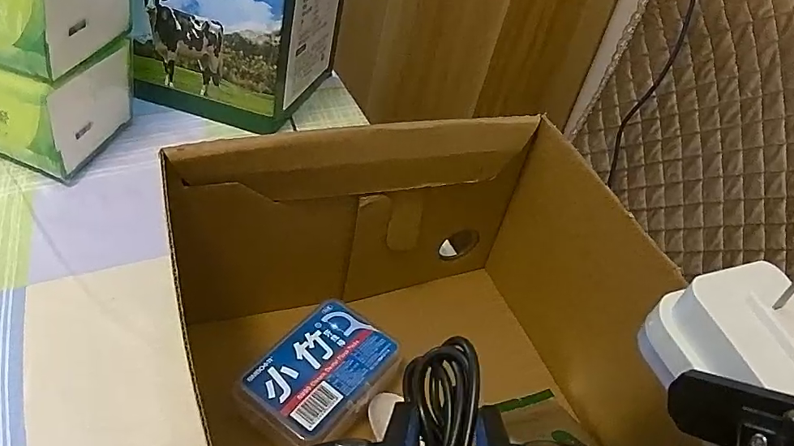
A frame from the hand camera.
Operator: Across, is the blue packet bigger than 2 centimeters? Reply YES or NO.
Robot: YES
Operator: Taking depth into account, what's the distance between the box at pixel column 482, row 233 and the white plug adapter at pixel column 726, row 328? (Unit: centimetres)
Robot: 24.5 centimeters
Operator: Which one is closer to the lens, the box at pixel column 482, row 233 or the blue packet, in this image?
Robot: the blue packet
